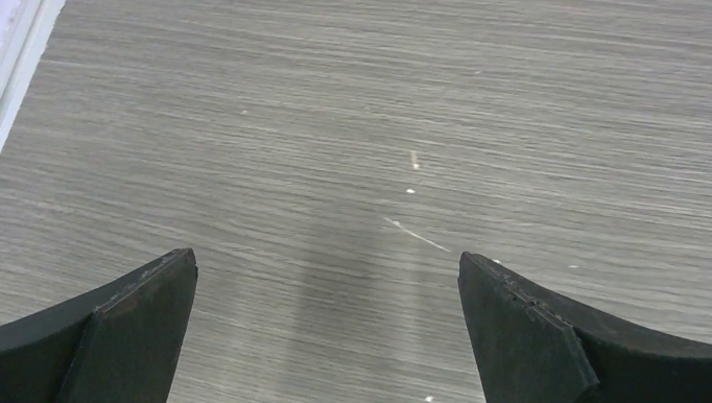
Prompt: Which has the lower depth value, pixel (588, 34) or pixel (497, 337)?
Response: Pixel (497, 337)

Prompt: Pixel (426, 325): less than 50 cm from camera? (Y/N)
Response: Y

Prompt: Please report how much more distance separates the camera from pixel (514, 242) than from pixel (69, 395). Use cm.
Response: About 15.3 cm

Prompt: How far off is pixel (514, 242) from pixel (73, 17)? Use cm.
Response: About 30.6 cm

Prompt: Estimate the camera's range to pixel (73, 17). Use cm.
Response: About 28.7 cm

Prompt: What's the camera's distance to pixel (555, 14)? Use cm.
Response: About 26.5 cm

